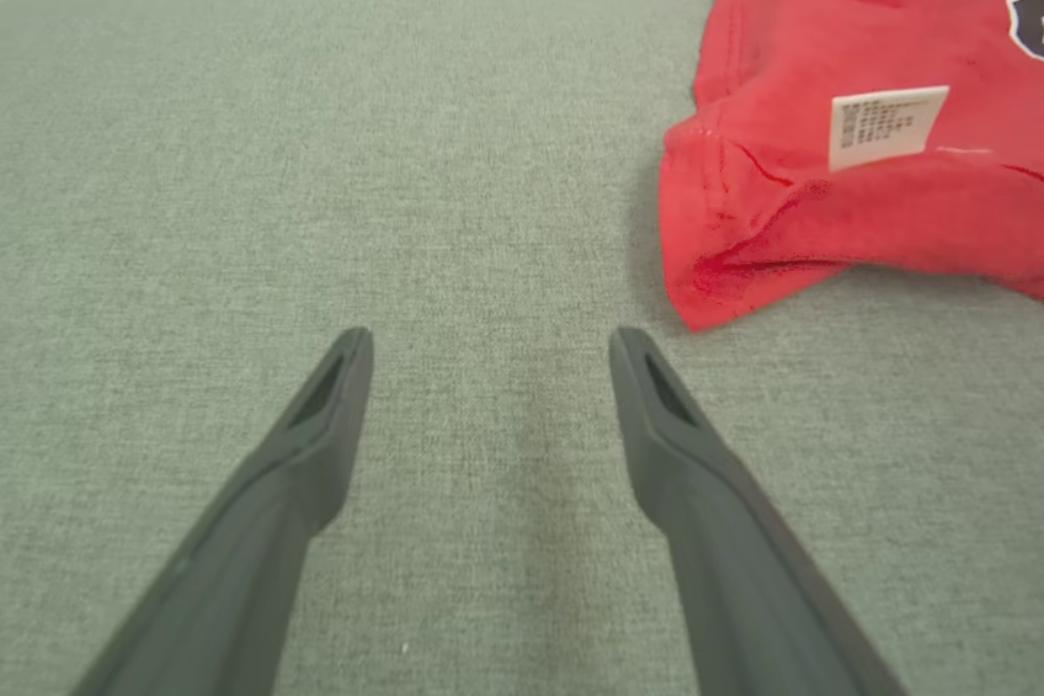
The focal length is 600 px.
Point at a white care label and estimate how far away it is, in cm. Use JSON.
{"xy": [883, 121], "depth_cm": 15.2}
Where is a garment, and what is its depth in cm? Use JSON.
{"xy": [1035, 152], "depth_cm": 16.4}
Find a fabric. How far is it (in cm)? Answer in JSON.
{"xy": [209, 161], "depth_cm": 20.0}
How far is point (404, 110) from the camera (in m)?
0.218
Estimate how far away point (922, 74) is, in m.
0.215
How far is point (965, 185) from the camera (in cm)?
15.1
